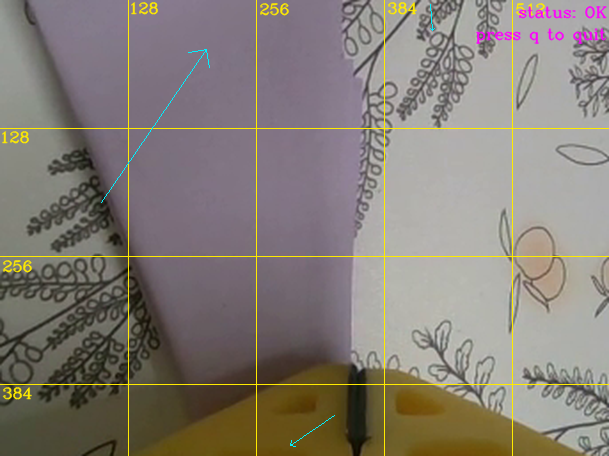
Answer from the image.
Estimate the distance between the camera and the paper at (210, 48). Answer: Approximately 8.8 cm.
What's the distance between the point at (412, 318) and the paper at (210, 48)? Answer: Approximately 5.0 cm.
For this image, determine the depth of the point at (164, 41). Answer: Approximately 8.5 cm.
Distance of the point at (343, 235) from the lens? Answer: Approximately 9.9 cm.
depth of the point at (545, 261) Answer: Approximately 11.9 cm.
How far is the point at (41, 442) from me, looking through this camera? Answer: Approximately 8.2 cm.
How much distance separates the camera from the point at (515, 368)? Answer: Approximately 11.6 cm.
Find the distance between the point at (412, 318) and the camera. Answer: Approximately 10.6 cm.
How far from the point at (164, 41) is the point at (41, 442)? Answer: Approximately 4.9 cm.
